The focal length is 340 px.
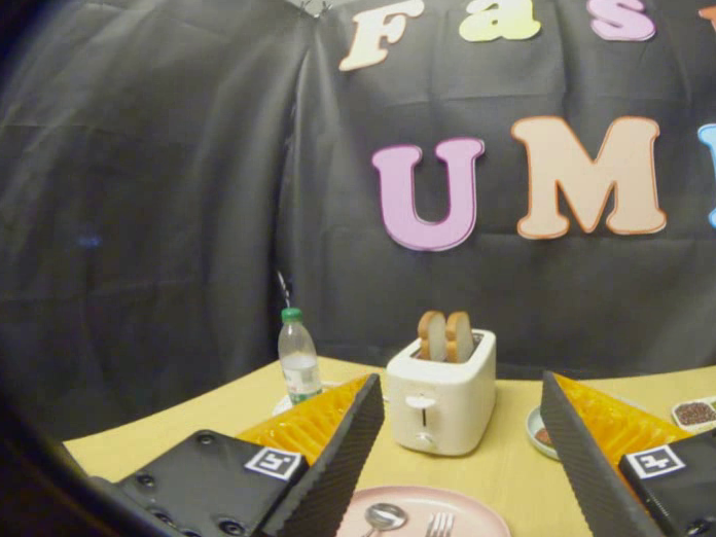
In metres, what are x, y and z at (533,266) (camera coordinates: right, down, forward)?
(0.381, 0.000, 0.668)

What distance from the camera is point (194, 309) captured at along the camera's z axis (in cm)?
89.3

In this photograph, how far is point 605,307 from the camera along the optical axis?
583 millimetres

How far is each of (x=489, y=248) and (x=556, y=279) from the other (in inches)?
6.85

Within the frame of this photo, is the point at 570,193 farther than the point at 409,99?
No

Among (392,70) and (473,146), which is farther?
(392,70)

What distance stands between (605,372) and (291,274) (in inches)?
35.38

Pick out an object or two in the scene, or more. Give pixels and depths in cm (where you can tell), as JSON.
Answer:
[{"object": "white toaster", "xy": [440, 397], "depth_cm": 39.0}, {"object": "plastic bottle", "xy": [299, 358], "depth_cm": 53.0}, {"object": "pale wooden table", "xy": [516, 480], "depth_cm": 32.1}, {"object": "spoon", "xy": [367, 536]}]

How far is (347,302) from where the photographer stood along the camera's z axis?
945 millimetres

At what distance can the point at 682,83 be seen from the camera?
1.293ft

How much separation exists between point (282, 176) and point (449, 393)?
0.880 metres

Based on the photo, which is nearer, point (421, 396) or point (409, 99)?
point (421, 396)

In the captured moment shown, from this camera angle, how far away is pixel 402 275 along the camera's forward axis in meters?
0.846

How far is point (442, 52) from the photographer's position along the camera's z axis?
745mm

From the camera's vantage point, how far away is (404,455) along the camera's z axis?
16.67 inches

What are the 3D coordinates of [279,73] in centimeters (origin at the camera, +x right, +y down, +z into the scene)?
(-34.1, -74.0, 97.3)

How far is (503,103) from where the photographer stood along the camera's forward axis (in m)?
0.666

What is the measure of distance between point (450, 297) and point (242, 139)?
806mm
